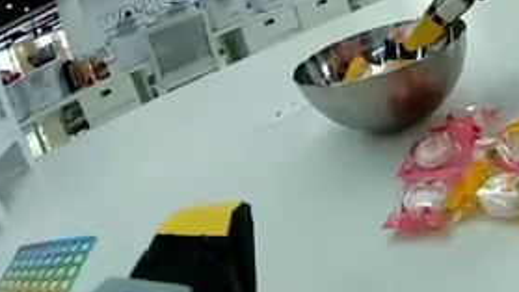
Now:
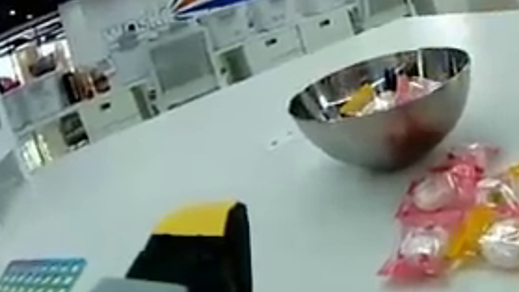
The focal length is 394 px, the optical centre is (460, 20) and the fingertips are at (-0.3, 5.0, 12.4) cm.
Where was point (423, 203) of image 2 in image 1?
[424, 161]
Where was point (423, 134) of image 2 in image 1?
[423, 96]
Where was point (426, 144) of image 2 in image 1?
[426, 108]
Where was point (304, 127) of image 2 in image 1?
[307, 93]
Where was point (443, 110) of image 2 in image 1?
[442, 74]
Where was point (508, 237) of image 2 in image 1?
[505, 189]
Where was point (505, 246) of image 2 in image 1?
[501, 197]
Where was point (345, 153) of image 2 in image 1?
[348, 117]
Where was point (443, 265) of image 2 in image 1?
[445, 217]
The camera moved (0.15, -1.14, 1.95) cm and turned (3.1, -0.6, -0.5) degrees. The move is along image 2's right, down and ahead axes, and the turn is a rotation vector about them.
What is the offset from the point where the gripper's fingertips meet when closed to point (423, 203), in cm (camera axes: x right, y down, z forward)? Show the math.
Match in image 1: (424, 161)
Lens distortion: too large to triangulate
Depth by eye ≈ 29.4 cm
Right of the camera ≈ -3.0 cm
Down from the camera ≈ 14.9 cm
Offset = (right, down, depth) − fingertips = (-3.0, 14.9, 29.4) − (-0.3, 5.0, 12.4) = (-2.7, 9.9, 17.0) cm
Is that point where the fingertips would close? no
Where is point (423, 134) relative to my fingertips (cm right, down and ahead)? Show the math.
Match in image 1: (423, 96)
Lens distortion: too large to triangulate
Depth by eye ≈ 34.5 cm
Right of the camera ≈ -3.4 cm
Down from the camera ≈ 10.4 cm
Offset = (right, down, depth) − fingertips = (-3.4, 10.4, 34.5) − (-0.3, 5.0, 12.4) = (-3.1, 5.4, 22.1) cm
Is that point where the fingertips would close? no
